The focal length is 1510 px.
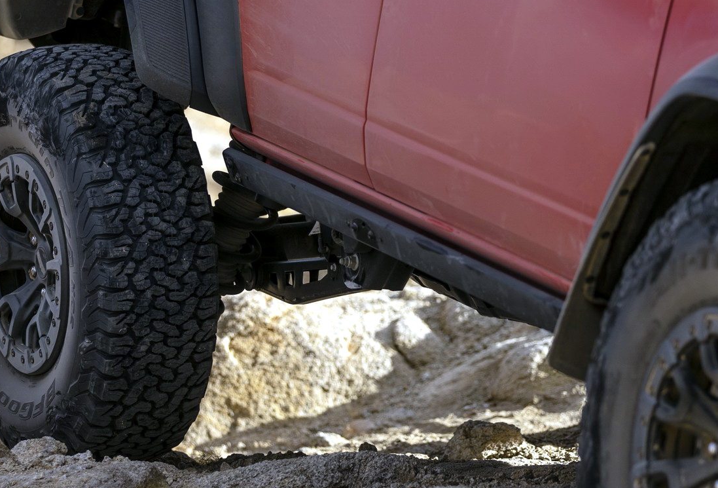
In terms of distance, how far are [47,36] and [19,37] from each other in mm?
177

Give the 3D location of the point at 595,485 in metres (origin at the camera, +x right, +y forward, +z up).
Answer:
(0.40, 2.57, -0.41)

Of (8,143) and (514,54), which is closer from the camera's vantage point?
(514,54)

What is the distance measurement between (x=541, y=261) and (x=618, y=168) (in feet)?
1.29

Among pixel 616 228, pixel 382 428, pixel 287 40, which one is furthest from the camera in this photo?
pixel 382 428

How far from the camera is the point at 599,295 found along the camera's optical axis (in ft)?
8.86

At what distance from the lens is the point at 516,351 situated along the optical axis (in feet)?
17.8

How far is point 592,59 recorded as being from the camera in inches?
106

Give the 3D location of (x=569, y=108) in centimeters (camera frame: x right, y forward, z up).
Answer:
(39, 275, 25)

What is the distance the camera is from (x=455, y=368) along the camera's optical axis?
565 centimetres

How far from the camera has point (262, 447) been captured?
5074mm

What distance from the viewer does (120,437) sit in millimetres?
3822

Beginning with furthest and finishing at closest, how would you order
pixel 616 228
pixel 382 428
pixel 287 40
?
1. pixel 382 428
2. pixel 287 40
3. pixel 616 228

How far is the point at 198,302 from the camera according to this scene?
3764mm

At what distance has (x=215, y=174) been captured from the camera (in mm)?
3839

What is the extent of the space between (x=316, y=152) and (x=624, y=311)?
1144 millimetres

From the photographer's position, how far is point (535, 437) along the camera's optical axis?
451 cm

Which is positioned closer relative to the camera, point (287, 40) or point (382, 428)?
point (287, 40)

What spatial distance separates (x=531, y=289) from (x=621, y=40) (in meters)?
0.57

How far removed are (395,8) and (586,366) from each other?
0.85 metres

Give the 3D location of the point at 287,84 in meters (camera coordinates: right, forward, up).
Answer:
(-0.16, 3.47, 0.36)

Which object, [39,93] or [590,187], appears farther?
[39,93]

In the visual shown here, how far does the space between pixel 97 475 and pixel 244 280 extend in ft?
2.57
